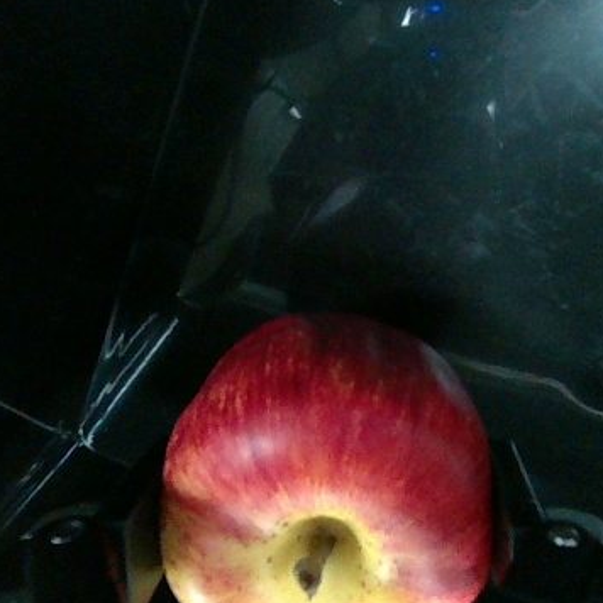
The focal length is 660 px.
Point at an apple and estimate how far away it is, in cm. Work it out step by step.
Pixel: (329, 508)
Edge pixels: (163, 475), (490, 475)
Apparent size = 490 - 163 = 327 px
Physical size: about 6.6 cm
Depth = focal length * physical size / apparent size = 660 * 6.6 / 327 = 13.3 cm
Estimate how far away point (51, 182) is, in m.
0.14
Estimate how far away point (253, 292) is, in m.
0.20
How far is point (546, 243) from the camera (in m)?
0.18
